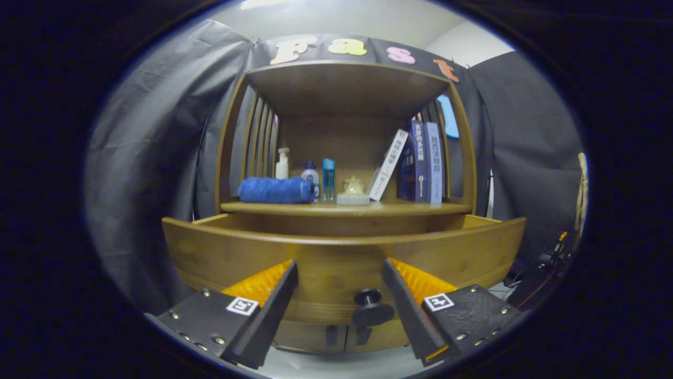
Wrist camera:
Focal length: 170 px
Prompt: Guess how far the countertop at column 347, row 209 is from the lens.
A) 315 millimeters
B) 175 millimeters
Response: A

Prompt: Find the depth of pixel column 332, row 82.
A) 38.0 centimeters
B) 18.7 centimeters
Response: A

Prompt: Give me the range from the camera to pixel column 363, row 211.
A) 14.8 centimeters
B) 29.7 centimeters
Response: B

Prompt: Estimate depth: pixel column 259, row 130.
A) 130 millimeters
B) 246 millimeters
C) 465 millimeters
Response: C

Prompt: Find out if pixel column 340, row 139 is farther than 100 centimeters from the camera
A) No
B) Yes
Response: A

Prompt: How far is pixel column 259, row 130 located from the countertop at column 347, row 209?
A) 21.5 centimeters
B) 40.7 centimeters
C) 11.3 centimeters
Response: B

